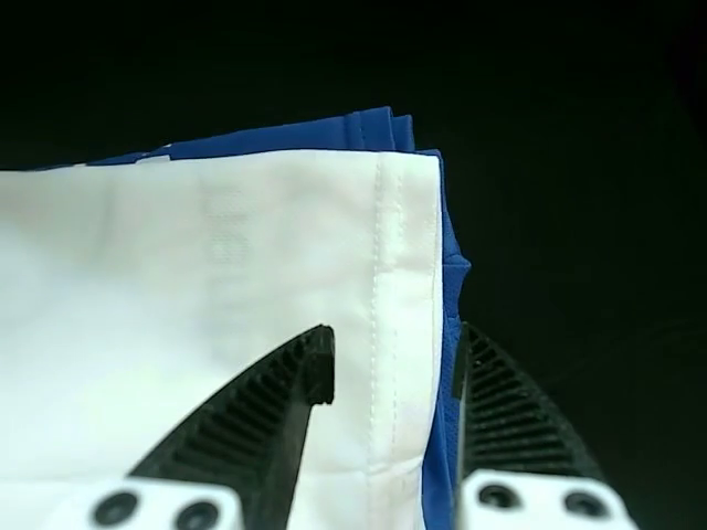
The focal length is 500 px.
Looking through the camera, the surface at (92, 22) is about 24.1 centimetres away.
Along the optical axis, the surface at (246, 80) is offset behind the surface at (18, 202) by 3.6 centimetres.
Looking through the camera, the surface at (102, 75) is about 23.8 centimetres away.
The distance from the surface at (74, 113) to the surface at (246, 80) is 8.1 centimetres.
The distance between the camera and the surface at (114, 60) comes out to 24.0 centimetres.
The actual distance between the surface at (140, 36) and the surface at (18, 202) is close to 9.8 centimetres.
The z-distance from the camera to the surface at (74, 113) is 23.1 centimetres.
